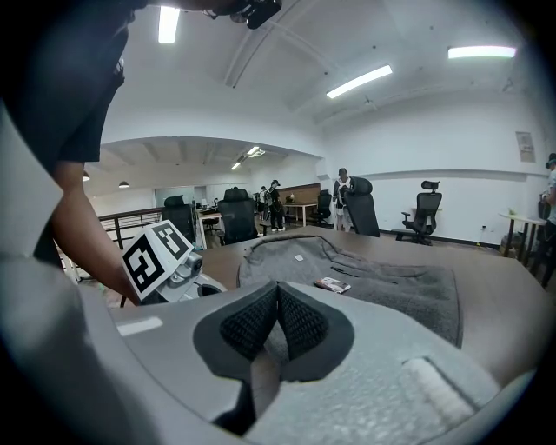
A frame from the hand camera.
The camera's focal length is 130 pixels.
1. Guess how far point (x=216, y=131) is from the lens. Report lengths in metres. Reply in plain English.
1.83 meters from the camera.
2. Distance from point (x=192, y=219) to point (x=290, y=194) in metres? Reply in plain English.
They're about 3.72 meters apart.
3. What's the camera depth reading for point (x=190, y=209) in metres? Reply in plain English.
Maybe 1.61 meters.
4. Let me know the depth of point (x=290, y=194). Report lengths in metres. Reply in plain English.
I'd estimate 4.85 meters.
